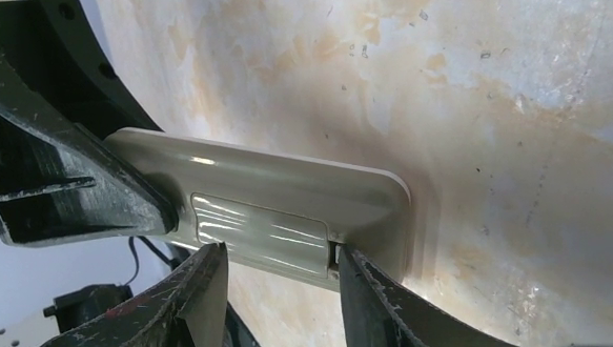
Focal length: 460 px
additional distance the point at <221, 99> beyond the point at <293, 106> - 3.1 inches
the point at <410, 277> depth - 6.5 inches
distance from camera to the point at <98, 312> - 17.0 inches
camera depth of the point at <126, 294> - 19.0 inches
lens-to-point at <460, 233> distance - 5.4 inches
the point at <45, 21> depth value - 8.0 inches
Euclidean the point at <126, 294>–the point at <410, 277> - 16.0 inches
